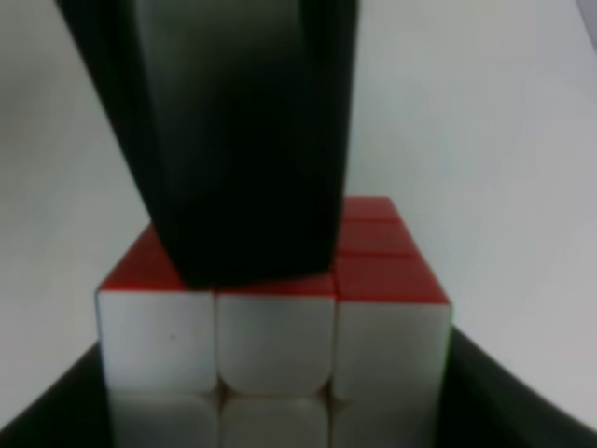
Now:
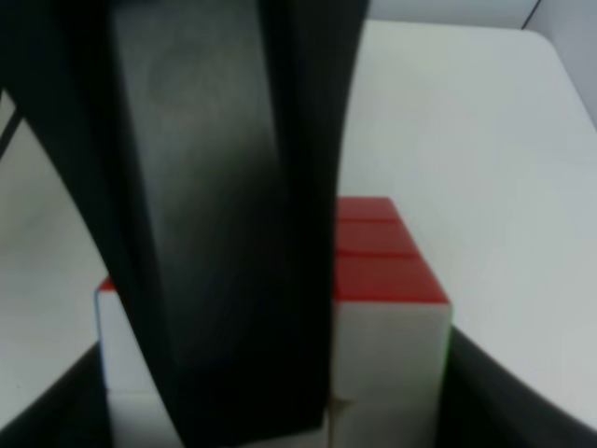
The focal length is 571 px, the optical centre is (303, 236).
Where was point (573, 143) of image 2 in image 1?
[571, 62]
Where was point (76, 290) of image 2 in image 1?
[46, 187]
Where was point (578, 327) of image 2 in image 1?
[559, 248]
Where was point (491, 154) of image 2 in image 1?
[487, 68]
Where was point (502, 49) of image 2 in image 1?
out of view
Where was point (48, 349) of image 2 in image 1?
[16, 246]
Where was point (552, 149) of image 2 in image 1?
[550, 67]
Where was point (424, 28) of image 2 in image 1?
out of view
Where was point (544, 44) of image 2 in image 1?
out of view
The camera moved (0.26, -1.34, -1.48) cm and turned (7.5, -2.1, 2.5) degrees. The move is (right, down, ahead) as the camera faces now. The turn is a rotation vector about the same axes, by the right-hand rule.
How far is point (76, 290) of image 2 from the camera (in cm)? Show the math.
Match in image 1: (46, 187)
Lens distortion: small
Corrected for the turn = (46, 187) rotated by (-7.5, 2.1, -2.5) degrees = (71, 273)
Shift in y = 273 - 290 = -17 px
Pixels from centre = 273 - 236 = 37 px
Depth = (focal length × move down - pixels from centre × move ahead) / shift = (571 × (-1.34) - 37 × (-1.48)) / (-17) = (-765.14 - (-54.76)) / (-17) = -710.38 / (-17) = 41.8 cm
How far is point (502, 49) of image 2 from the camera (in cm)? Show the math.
Match in image 1: out of view, so can't triangulate
Estimated depth ≈ 65.8 cm
